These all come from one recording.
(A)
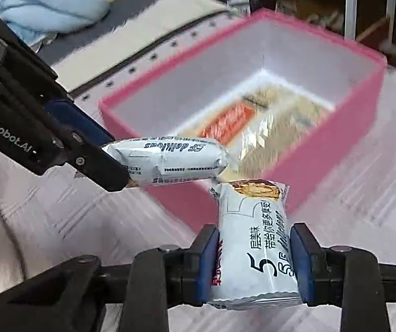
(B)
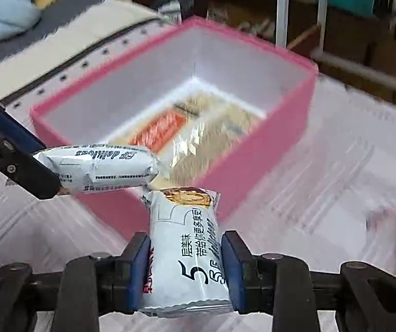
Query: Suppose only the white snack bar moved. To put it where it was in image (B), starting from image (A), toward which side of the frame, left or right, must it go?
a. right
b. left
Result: b
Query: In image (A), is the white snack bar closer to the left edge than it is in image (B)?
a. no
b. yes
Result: a
